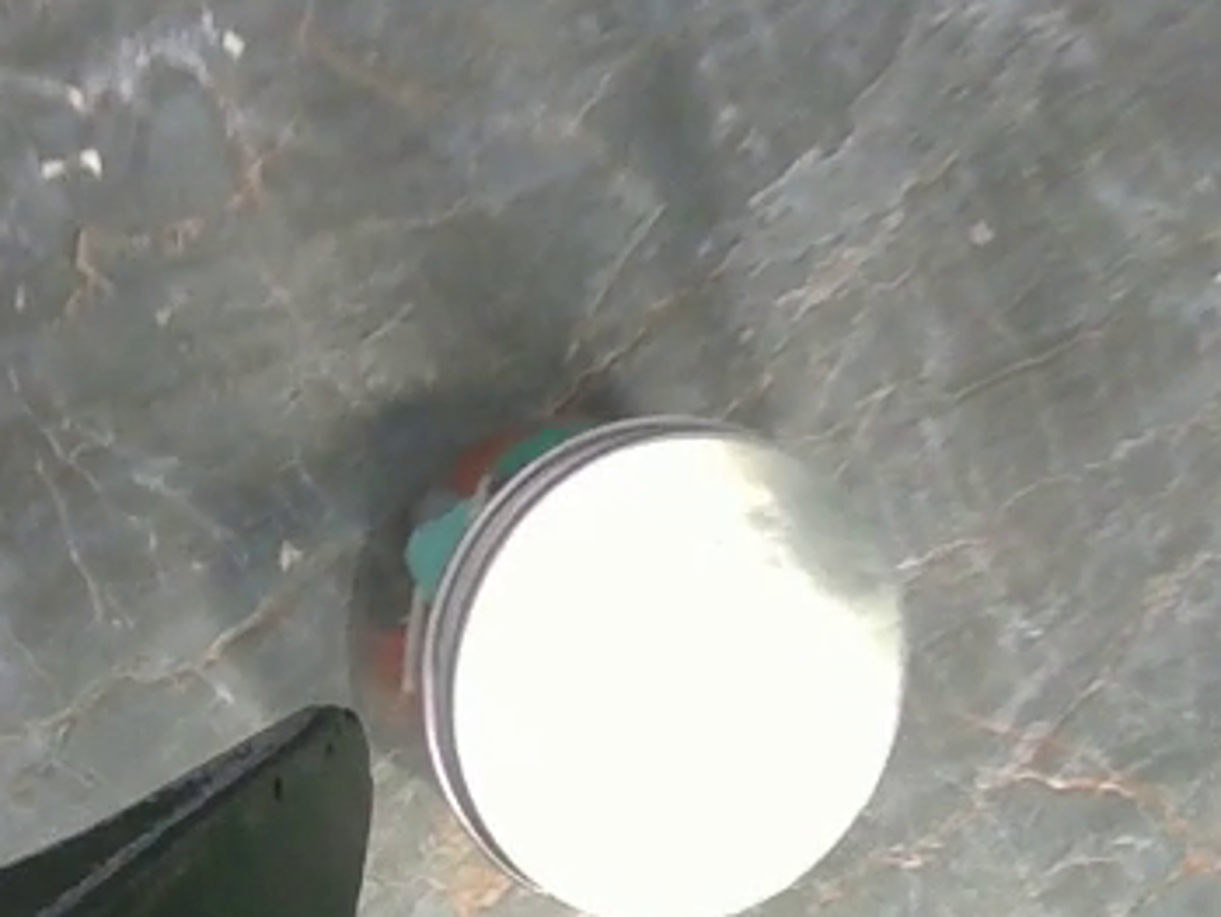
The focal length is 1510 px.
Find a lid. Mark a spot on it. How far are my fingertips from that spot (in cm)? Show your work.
Where the fingertips would meet: at (795, 734), depth ≈ 14.9 cm
Lid: at (664, 643), depth ≈ 24.1 cm
Forward = object depth - fingertip depth = 24.1 - 14.9 = 9.2 cm
Right of the fingertips ≈ -2.2 cm
Down from the fingertips ≈ -0.3 cm
Distance = sqrt(forward^2 + right^2 + down^2) = sqrt(9.2^2 + (-2.2)^2 + (-0.3)^2) = 9.5 cm
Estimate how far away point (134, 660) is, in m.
0.262
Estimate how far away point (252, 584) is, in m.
0.271
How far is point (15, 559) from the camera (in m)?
0.250
